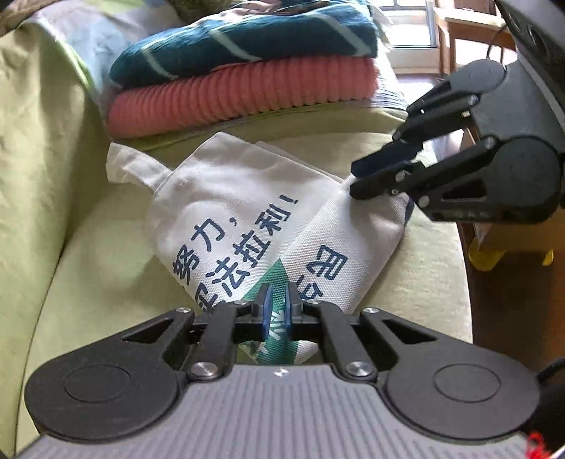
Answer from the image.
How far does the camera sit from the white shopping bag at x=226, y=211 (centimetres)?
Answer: ~21.8 cm
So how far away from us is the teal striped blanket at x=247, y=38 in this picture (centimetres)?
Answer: ~29.7 cm
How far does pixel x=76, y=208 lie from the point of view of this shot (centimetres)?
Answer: ~39.2 cm
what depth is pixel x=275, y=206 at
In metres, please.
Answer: ~0.218 m
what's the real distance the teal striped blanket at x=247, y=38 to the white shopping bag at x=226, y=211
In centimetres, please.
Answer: ~26.6 cm
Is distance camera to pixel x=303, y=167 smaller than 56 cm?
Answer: yes
